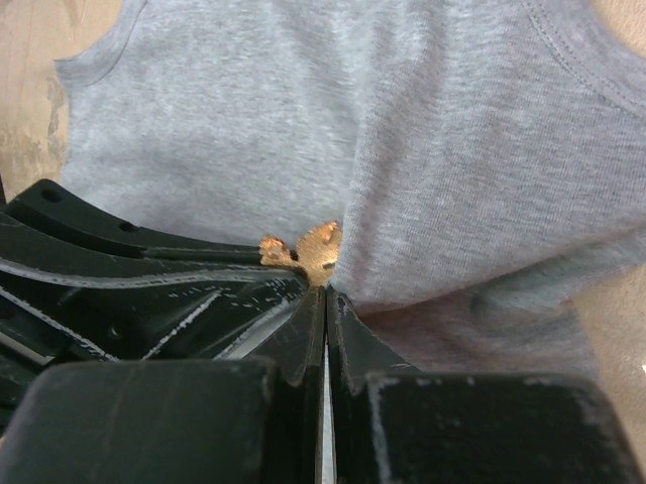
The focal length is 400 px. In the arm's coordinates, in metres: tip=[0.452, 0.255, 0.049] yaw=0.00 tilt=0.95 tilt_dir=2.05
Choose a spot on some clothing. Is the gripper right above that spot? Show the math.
Clothing: pixel (467, 133)
Where the gripper would land: (356, 287)
Error right in the picture ≈ 0.046 m
Error up in the picture ≈ 0.058 m
Picture right, in the arm's axes = (cos(yaw), sin(yaw)) = (cos(0.00), sin(0.00)) = (1.000, 0.000)
Picture up, in the arm's axes = (-sin(yaw), cos(yaw)) = (0.000, 1.000)
Move = error right · picture right + error up · picture up = 0.046 · (1.000, 0.000) + 0.058 · (0.000, 1.000) = (0.046, 0.058) m
Goal = tip + move = (0.452, 0.255) + (0.046, 0.058) = (0.498, 0.313) m
Length of the move = √(0.046² + 0.058²) = 0.074 m
Lined up (within 0.02 m)? 0.074 ≥ 0.02, so no
